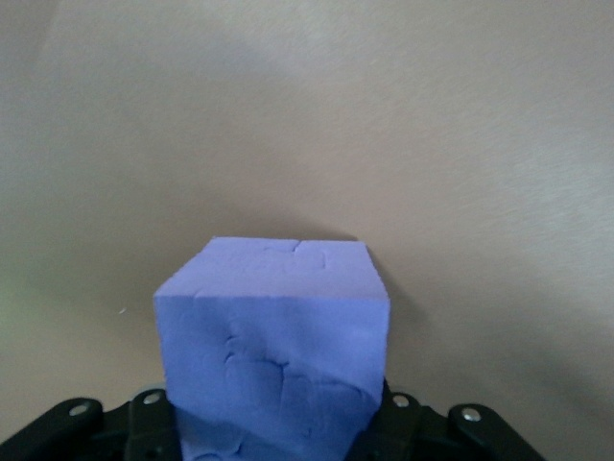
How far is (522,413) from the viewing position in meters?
0.159

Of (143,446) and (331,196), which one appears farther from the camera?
(331,196)

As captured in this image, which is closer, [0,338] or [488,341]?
[488,341]

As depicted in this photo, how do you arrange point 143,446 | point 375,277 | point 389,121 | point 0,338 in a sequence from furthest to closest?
point 0,338, point 389,121, point 375,277, point 143,446

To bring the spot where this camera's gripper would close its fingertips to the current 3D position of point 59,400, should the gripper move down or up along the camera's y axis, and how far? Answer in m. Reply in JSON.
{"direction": "down", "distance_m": 0.027}

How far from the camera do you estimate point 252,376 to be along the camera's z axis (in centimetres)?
10.9

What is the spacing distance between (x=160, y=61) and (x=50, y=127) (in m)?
0.060

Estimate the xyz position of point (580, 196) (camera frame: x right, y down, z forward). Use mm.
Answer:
(100, -14, 136)

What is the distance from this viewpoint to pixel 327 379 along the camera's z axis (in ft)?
0.356

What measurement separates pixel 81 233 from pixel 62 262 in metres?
0.019

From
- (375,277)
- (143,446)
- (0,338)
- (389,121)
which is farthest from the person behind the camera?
(0,338)

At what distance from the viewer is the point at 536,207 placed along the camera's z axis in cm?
13.9

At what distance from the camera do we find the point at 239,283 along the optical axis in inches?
4.50

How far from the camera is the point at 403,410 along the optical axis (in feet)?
0.357

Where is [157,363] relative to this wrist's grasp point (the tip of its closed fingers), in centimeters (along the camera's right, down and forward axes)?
(-6.5, 0.1, 1.8)

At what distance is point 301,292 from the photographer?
10.7 centimetres

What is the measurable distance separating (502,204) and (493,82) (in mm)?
44

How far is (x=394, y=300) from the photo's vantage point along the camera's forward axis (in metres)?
0.156

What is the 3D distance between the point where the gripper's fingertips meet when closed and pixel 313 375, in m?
0.061

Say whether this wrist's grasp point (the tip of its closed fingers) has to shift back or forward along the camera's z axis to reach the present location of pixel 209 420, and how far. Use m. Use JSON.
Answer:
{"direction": "back", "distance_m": 0.054}

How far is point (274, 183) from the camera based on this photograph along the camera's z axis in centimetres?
15.3

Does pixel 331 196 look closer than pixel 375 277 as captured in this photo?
No

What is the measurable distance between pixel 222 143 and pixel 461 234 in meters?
0.103

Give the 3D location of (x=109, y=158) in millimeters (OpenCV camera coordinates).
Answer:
(-87, -33, 161)

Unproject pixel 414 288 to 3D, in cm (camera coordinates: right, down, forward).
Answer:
(4.3, 2.2, 15.4)

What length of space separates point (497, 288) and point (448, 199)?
4.2 cm

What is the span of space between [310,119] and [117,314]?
13.0 cm
